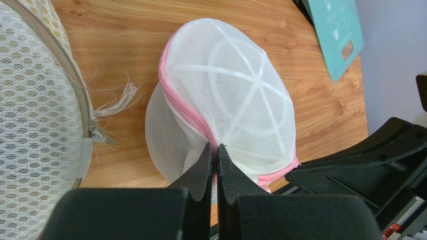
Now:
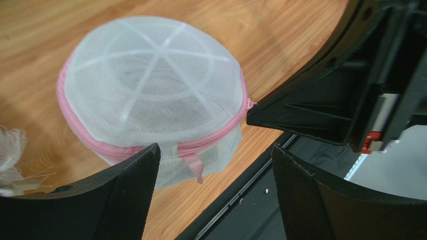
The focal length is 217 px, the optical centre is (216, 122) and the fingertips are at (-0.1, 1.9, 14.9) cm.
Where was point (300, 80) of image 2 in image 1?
[348, 160]
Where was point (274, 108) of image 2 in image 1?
[318, 174]
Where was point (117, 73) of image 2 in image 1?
[221, 91]
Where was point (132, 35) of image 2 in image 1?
[233, 52]
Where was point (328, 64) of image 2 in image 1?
[379, 158]
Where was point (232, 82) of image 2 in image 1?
[292, 135]
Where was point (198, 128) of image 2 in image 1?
[266, 167]
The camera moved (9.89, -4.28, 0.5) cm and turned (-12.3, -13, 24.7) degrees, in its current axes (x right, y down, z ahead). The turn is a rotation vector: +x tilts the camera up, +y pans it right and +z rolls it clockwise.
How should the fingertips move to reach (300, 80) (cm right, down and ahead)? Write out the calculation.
In image 1: (348, 160)
Lens distortion: small
Without the rotation = (348, 160) rotated by (12.3, 13, -24.7) degrees = (424, 34)
Parallax in x = 424 − 300 = 124 px
Pixels from centre = 424 − 216 = 208 px
Depth = (focal length × move right − pixels from centre × move ahead) / parallax = (217 × 9.89 − 208 × 0.5) / 124 = (2146.13 − 104) / 124 = 2042.13 / 124 = 16.5 cm
Right of the camera = (x − centre x) × depth / focal length = (300 − 216) × 16.5 / 217 = 6.4 cm
Down from the camera = (y − centre y) × depth / focal length = (80 − 122) × 16.5 / 217 = -3.2 cm
From the fingertips = (right, down, depth) − fingertips = (6.4, -3.2, 16.5) − (-0.1, 1.9, 14.9) = (6.5, -5.1, 1.6) cm
Between the fingers? no
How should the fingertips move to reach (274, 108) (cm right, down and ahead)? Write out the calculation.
In image 1: (318, 174)
Lens distortion: small
Without the rotation = (318, 174) rotated by (12.3, 13, -24.7) degrees = (389, 66)
Parallax in x = 389 − 274 = 115 px
Pixels from centre = 389 − 216 = 173 px
Depth = (focal length × move right − pixels from centre × move ahead) / parallax = (217 × 9.89 − 173 × 0.5) / 115 = (2146.13 − 86.5) / 115 = 2059.63 / 115 = 17.9 cm
Right of the camera = (x − centre x) × depth / focal length = (274 − 216) × 17.9 / 217 = 4.8 cm
Down from the camera = (y − centre y) × depth / focal length = (108 − 122) × 17.9 / 217 = -1.2 cm
From the fingertips = (right, down, depth) − fingertips = (4.8, -1.2, 17.9) − (-0.1, 1.9, 14.9) = (4.9, -3.1, 3.0) cm
Between the fingers? no
